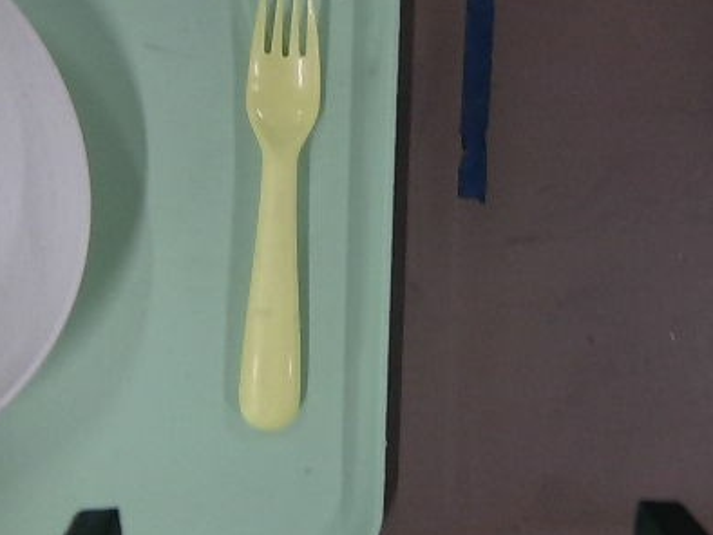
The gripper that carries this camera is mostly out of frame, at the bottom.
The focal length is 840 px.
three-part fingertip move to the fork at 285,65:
Left by 2.2 cm, up by 9.9 cm and forward by 13.9 cm.
